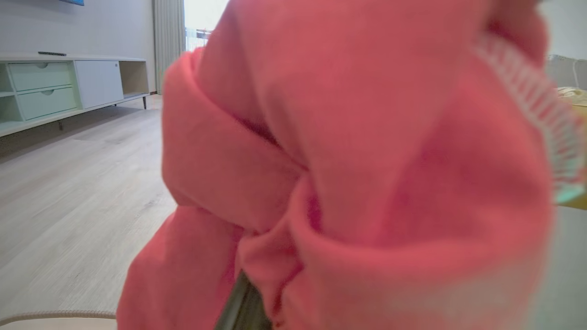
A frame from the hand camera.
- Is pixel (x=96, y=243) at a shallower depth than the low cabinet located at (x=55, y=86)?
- yes
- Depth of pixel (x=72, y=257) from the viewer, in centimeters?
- 67.3 cm
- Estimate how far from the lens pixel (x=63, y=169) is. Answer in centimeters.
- 111.9 cm
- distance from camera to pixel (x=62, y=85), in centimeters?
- 134.1 cm
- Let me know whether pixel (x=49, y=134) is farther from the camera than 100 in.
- no
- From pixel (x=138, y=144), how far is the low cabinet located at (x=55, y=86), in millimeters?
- 542 mm
